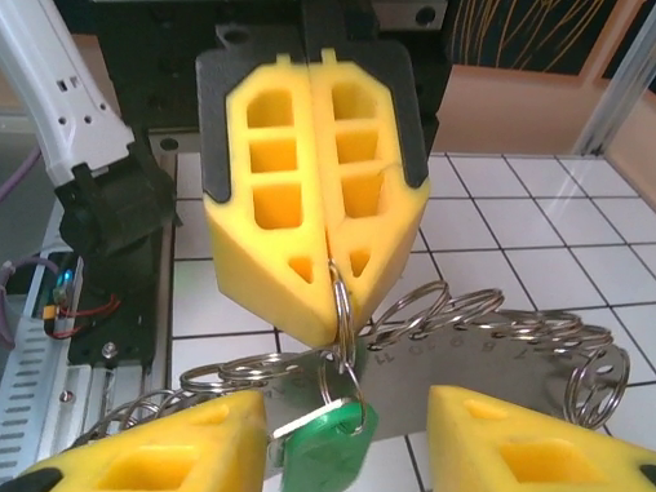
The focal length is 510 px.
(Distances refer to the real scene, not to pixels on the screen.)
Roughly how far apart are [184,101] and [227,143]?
0.154 feet

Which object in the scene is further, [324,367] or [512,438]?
[324,367]

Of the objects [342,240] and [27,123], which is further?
[27,123]

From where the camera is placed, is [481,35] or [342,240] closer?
[342,240]

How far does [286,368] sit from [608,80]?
921 mm

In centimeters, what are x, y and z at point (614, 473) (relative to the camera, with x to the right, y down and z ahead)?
(3.5, 2.8, 6.2)

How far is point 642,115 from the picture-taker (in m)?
0.832

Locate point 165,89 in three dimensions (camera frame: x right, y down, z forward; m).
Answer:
(-0.046, -0.045, 0.144)

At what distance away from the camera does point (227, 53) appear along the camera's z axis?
0.390ft

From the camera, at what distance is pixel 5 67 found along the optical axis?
380 millimetres

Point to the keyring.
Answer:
[500,328]

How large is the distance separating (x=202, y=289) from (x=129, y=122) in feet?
1.280

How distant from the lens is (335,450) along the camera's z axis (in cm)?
11.2

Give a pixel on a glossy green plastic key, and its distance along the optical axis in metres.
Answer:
(326, 448), 0.111 metres

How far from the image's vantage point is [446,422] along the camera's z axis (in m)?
0.083

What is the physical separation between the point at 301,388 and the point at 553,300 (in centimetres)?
55.4

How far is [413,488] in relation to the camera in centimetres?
42.0

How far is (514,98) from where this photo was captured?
825 millimetres

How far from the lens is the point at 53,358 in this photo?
0.448 meters
